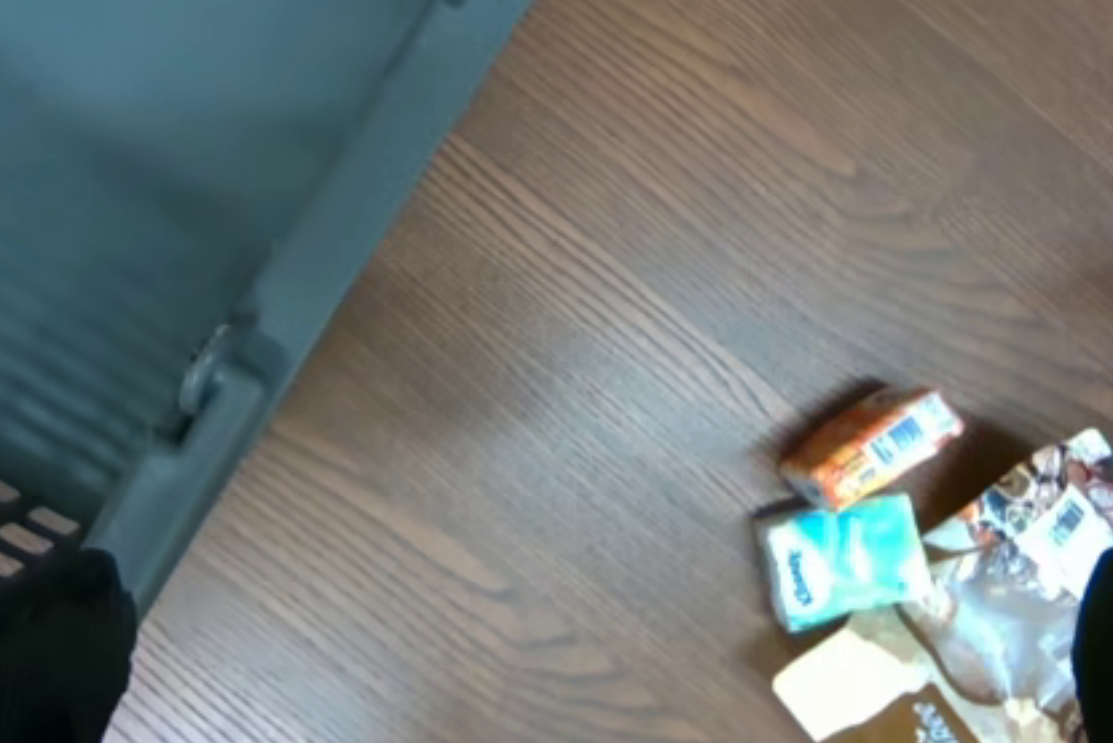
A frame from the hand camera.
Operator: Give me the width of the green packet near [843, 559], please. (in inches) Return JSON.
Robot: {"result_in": 1.9}
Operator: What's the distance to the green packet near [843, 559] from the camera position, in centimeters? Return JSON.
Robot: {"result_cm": 42.5}
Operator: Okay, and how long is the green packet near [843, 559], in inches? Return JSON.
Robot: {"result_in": 3.0}
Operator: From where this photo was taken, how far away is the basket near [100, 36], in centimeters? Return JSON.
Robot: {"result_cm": 40.7}
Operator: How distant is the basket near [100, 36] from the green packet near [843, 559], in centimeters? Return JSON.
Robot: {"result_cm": 43.5}
